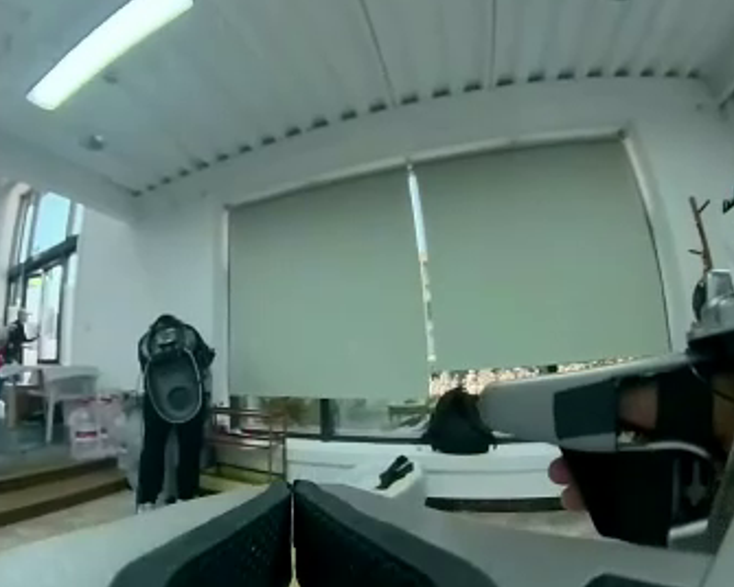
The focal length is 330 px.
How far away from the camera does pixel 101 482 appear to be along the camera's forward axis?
1.72 m

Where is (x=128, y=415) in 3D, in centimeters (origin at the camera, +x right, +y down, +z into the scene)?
(-182.9, 95.5, 203.9)

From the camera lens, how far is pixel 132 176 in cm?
259.7

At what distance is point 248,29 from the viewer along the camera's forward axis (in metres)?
1.53

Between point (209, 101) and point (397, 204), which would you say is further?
point (397, 204)

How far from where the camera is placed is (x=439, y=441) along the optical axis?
213.9 centimetres

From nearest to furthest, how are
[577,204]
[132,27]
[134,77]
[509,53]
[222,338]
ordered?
[132,27] → [134,77] → [509,53] → [577,204] → [222,338]

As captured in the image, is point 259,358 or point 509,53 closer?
point 509,53

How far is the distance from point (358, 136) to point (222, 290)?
1.71 meters

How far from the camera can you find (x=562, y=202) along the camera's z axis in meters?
2.34

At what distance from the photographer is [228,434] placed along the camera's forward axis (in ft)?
7.80

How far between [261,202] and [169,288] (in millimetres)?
1180

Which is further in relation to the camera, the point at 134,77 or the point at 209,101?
the point at 209,101

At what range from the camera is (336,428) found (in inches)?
100.22

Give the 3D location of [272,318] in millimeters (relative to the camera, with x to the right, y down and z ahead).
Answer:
(-773, 207, 2669)

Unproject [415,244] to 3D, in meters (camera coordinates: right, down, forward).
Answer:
(0.361, -0.365, 2.523)

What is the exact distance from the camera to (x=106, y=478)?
1.81 m

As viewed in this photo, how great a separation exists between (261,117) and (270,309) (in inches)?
60.73

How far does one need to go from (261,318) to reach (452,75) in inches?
92.54

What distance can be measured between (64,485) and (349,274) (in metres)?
2.72

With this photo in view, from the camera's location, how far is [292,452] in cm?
225.9

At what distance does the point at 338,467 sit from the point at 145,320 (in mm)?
2248

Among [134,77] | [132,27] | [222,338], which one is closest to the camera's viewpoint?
[132,27]
